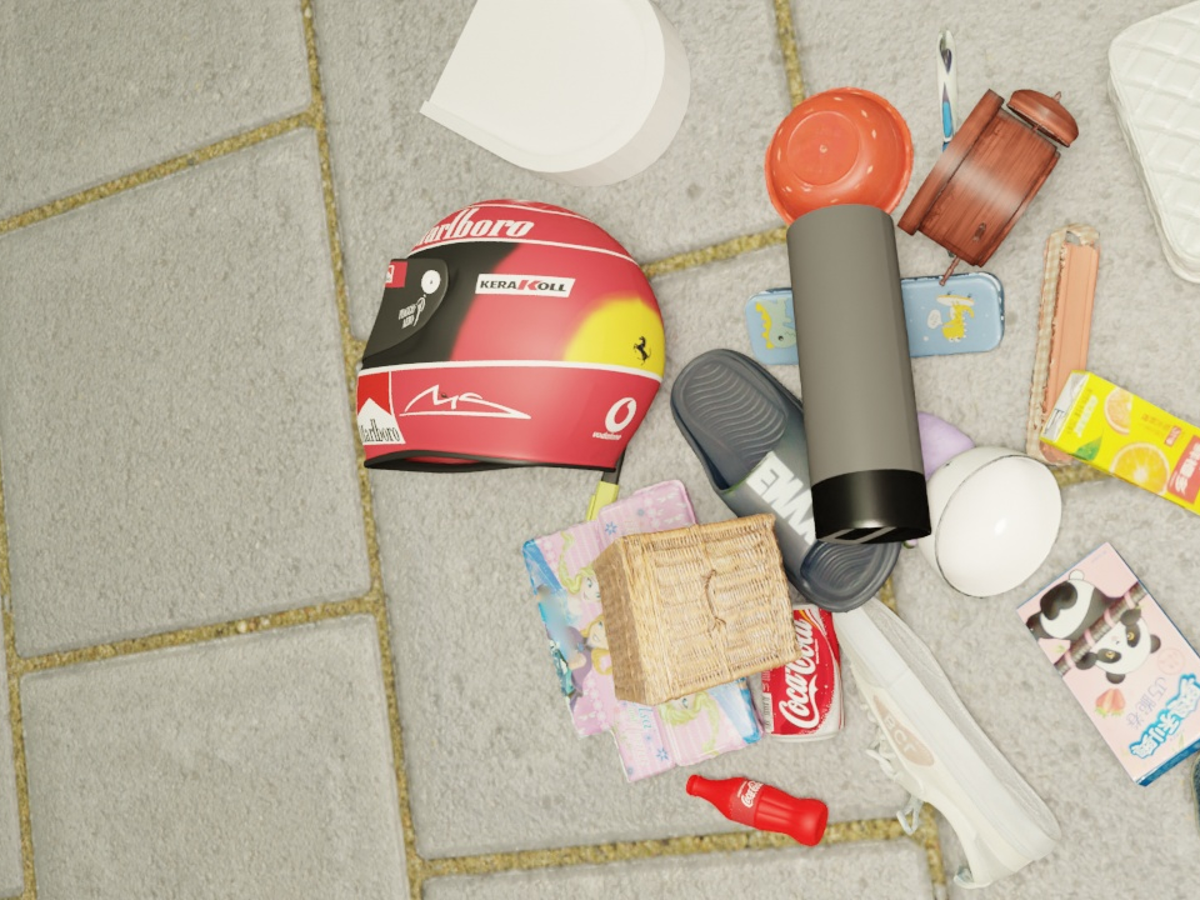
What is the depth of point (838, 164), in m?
0.92
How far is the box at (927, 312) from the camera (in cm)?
91.7
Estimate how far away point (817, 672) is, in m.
0.88
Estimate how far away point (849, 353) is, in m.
0.80
